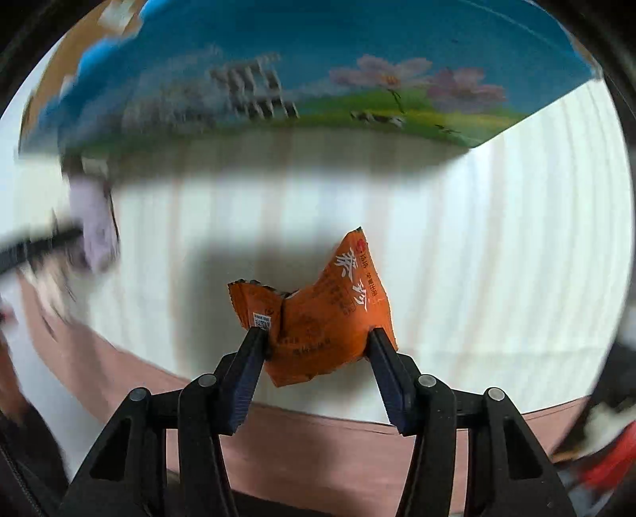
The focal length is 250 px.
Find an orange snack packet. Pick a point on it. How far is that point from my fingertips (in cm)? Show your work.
Where the fingertips would meet: pixel (319, 337), depth ≈ 12.9 cm
Orange snack packet: pixel (330, 318), depth ≈ 10.9 cm
Forward = object depth − fingertip depth = 10.9 − 12.9 = -2.0 cm
Right of the fingertips ≈ 0.5 cm
Down from the fingertips ≈ -1.4 cm
Straight-line distance = √(forward² + right² + down²) = √((-2.0)² + 0.5² + (-1.4)²) = 2.5 cm
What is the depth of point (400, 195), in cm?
13.7
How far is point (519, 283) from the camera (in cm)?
13.5
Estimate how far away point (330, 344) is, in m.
0.108
